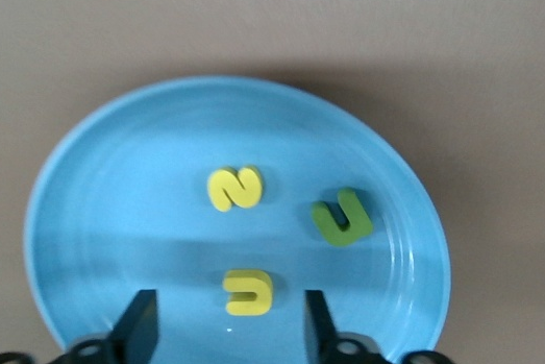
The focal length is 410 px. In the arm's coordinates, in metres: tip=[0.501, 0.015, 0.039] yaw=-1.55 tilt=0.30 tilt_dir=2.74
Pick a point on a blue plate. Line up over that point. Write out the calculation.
Blue plate: at (76, 184)
Spot straight below the gripper: (245, 250)
Offset right in the image ≈ -0.078 m
Offset up in the image ≈ 0.038 m
Image right, in the arm's axes = (cos(yaw), sin(yaw)) = (cos(-1.55), sin(-1.55)) = (0.021, -1.000)
Image up, in the arm's axes = (-sin(yaw), cos(yaw)) = (1.000, 0.021)
Move = offset right × image right + offset up × image up = -0.078 × (0.021, -1.000) + 0.038 × (1.000, 0.021) = (0.036, 0.079) m
New position = tip + move = (0.501, 0.015) + (0.036, 0.079) = (0.537, 0.094) m
Length of the move = √(0.036² + 0.079²) = 0.087 m
Lined up already (within 0.02 m)? 0.087 ≥ 0.02, so no
